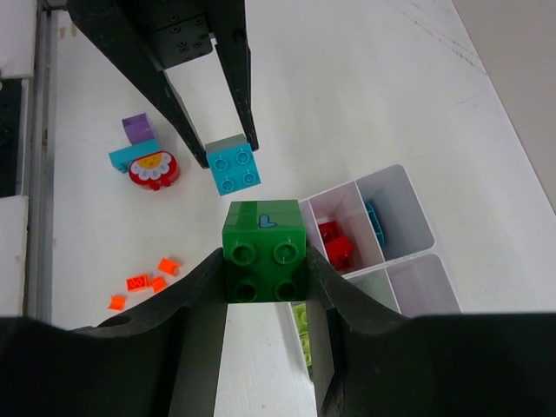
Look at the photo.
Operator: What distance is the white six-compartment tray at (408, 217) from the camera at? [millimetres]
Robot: roughly 364 mm
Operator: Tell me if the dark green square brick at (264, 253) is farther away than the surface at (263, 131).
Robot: no
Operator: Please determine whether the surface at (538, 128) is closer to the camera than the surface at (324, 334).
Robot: no
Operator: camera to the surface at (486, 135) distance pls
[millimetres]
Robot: roughly 527 mm
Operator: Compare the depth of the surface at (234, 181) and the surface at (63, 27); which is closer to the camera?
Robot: the surface at (234, 181)
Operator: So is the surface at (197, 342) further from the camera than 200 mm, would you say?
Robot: no
